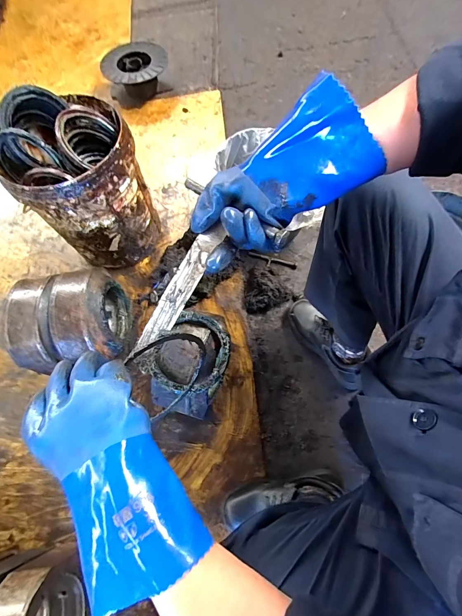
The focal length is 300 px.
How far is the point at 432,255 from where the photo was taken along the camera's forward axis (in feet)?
1.40

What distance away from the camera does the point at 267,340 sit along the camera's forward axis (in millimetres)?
806

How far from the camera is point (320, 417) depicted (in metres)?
0.71

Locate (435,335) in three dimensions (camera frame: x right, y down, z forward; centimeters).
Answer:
(20.0, 2.7, 28.9)

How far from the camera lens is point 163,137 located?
3.620ft

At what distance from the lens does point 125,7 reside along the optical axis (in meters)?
1.46

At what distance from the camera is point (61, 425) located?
0.27 m

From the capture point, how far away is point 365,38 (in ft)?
4.28

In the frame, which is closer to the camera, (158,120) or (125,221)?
(125,221)

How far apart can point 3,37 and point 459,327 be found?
2052mm

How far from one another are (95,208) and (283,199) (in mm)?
554

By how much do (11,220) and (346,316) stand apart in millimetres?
1075

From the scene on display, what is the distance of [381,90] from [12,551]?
5.854 ft

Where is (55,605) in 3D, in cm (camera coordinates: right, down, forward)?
(-33.1, 56.4, 55.5)

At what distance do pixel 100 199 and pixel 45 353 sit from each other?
1.170 ft

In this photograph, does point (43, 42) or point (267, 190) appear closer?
point (267, 190)

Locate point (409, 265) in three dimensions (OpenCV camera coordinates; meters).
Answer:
(0.254, -0.060, 0.426)

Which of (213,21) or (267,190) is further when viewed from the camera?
(213,21)

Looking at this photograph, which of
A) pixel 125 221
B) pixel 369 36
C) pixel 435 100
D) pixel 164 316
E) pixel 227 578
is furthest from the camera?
pixel 369 36

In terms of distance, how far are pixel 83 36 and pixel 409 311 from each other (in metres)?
1.78

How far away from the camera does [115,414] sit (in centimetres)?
27.7

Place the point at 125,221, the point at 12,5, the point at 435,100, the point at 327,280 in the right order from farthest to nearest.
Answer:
the point at 12,5 → the point at 125,221 → the point at 327,280 → the point at 435,100

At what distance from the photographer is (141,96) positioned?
1193 millimetres
